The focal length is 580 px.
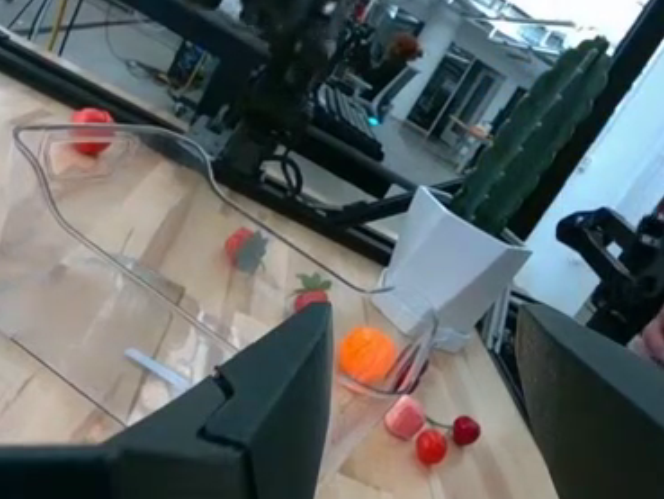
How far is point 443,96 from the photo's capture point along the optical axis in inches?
169.39

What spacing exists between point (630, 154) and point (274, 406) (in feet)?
13.021

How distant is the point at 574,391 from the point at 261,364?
0.044m

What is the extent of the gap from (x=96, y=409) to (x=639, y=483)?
27.6 centimetres

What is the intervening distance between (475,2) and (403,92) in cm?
91.4

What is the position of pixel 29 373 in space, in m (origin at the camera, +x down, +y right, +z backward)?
(0.059, -0.144, -0.290)

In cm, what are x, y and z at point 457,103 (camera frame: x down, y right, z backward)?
(-109.5, 94.9, -427.6)

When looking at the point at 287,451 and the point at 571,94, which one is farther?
the point at 571,94

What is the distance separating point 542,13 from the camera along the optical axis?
4.231 m

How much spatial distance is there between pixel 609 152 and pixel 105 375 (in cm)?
384.2

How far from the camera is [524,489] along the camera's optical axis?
15.96 inches

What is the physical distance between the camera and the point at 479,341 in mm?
600

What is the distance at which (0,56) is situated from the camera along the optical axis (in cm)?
59.0

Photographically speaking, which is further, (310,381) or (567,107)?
(567,107)

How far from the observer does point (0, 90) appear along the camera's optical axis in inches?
20.54

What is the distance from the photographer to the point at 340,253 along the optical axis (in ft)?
2.225

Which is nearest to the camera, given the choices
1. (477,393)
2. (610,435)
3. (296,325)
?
(610,435)

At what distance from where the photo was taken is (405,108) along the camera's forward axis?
442.5 centimetres

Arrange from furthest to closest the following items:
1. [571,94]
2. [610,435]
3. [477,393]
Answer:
[571,94]
[477,393]
[610,435]

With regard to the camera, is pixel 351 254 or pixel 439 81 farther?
pixel 439 81

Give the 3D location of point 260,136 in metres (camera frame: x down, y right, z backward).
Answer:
(-0.137, -0.085, -0.705)

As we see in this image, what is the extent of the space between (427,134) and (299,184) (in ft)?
12.778

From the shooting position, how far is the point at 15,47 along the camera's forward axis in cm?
64.0
